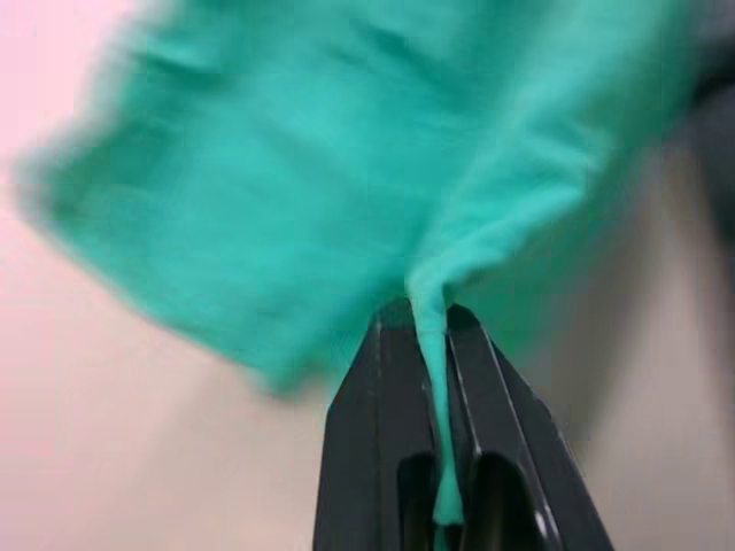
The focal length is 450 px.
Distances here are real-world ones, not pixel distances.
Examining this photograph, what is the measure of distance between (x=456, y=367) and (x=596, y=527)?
26 millimetres

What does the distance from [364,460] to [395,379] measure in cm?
1.3

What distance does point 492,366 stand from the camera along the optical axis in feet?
0.226

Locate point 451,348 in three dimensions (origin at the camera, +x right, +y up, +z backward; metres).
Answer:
(0.014, -0.012, -0.071)

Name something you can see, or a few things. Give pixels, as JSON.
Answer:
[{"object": "cloth", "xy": [346, 185]}]

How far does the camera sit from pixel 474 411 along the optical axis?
6.2cm

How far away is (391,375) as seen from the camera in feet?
0.220

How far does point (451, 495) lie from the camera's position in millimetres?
62

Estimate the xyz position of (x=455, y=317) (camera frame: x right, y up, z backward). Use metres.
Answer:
(0.015, -0.007, -0.077)

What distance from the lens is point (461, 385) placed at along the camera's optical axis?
6.6 centimetres

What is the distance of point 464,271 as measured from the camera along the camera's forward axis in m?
0.081

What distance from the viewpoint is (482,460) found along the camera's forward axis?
2.33 inches

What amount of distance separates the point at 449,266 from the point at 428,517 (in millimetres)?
40

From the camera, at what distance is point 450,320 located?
0.250ft

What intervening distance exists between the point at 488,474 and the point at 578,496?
0.43 inches
